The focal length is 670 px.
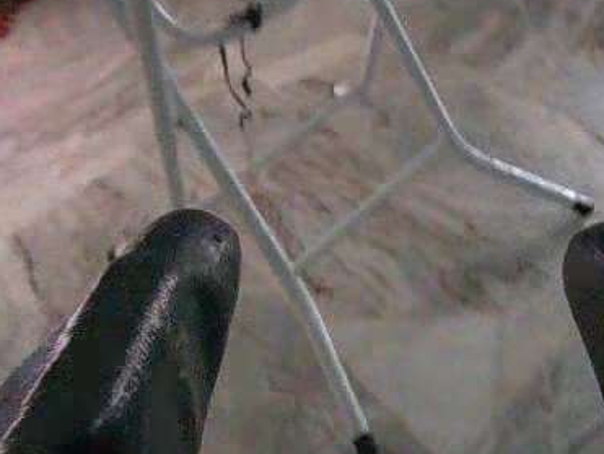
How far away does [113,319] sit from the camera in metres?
0.071

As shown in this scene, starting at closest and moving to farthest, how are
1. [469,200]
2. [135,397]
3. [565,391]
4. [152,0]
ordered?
[135,397] → [152,0] → [565,391] → [469,200]

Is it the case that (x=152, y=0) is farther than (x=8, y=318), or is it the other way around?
(x=8, y=318)

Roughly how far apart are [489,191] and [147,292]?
105.1cm

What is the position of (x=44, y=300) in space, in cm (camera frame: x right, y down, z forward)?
(-43.6, 12.5, 117.3)

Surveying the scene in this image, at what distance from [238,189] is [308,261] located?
0.492 feet

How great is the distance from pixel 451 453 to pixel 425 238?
34.9cm

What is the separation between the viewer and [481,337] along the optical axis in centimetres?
89.7

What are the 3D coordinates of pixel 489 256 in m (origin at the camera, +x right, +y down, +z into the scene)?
(0.286, 0.045, 0.984)

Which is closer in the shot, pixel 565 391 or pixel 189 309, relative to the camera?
pixel 189 309

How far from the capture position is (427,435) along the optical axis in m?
0.833

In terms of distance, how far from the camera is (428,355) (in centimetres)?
90.2

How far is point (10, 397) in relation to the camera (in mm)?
64

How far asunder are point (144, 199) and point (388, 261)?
519 millimetres

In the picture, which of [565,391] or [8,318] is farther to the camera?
[8,318]

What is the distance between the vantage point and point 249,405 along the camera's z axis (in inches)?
36.53

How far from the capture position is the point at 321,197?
116.8 cm

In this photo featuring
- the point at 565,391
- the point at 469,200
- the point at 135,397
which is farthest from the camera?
the point at 469,200

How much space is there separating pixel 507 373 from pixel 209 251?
0.837 meters

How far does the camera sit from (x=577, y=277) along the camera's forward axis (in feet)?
0.318

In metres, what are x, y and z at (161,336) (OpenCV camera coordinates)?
(-0.014, 0.011, 0.070)

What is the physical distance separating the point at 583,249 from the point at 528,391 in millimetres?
806

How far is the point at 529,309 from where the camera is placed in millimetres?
904
